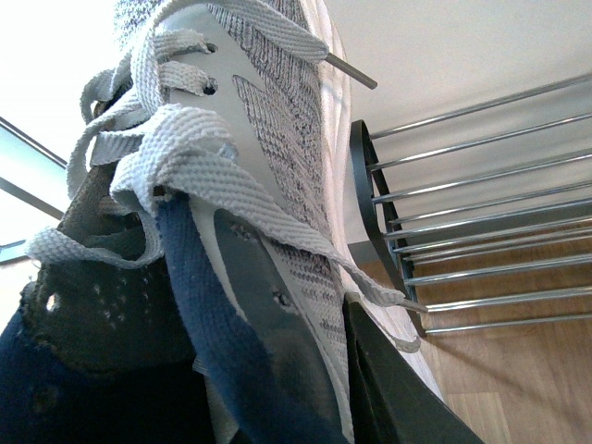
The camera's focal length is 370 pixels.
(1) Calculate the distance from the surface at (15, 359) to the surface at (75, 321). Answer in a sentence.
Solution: The direct distance between the surface at (15, 359) and the surface at (75, 321) works out to 0.4 inches.
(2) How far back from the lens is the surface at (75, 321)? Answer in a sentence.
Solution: The depth at the surface at (75, 321) is 2.9 inches.
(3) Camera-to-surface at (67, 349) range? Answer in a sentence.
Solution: The distance from the camera to the surface at (67, 349) is 2.8 inches.
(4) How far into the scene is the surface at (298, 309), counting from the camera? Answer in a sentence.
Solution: The depth at the surface at (298, 309) is 2.8 inches.
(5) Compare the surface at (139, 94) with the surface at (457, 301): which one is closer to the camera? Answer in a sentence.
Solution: The nearer to the camera, of the surface at (139, 94) and the surface at (457, 301), is the surface at (139, 94).
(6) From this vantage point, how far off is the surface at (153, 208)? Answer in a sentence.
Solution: In camera coordinates, the surface at (153, 208) has a depth of 2.5 inches.
